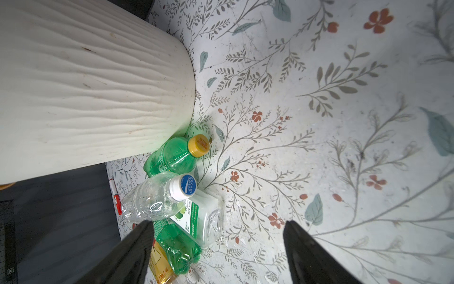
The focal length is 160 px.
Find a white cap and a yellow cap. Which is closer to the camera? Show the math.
White cap: at (182, 184), depth ≈ 20.3 cm
Yellow cap: at (197, 143), depth ≈ 23.0 cm
Compare the depths: 20.3 < 23.0
Answer: white cap
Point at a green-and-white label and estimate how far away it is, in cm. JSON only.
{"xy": [185, 218], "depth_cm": 26.4}
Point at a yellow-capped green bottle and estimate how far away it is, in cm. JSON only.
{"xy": [175, 157], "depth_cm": 25.1}
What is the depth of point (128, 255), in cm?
6.7
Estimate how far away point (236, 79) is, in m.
0.224
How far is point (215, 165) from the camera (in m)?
0.265
